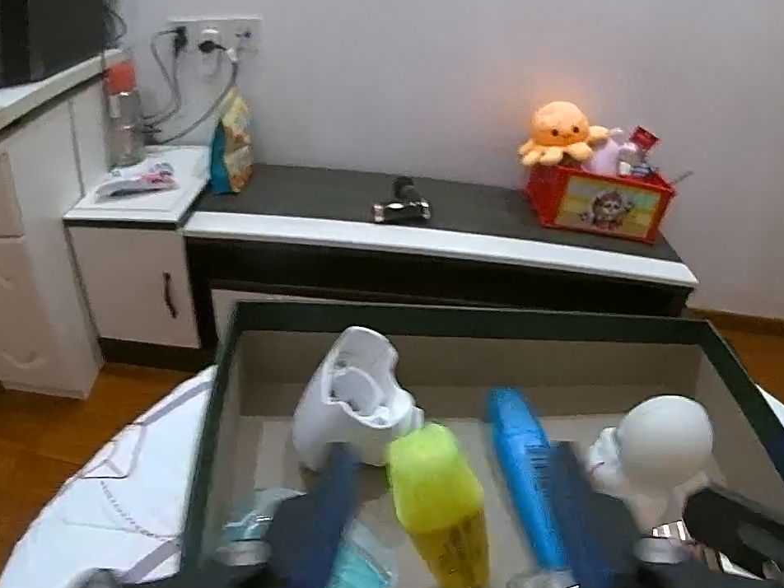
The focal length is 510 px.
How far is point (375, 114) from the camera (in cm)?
120.2
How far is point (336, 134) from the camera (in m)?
1.223
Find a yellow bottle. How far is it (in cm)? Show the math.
Pixel: (437, 490)
Endpoints: (405, 530), (482, 491)
Apparent span = sqrt((482 - 405)^2 + (530 - 491)^2) = 86 px
True span ≈ 2.6 cm
Depth = focal length * true span / apparent span = 510 * 2.6 / 86 = 15.4 cm
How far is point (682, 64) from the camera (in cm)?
115.0
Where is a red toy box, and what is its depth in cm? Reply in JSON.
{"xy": [579, 200], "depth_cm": 116.0}
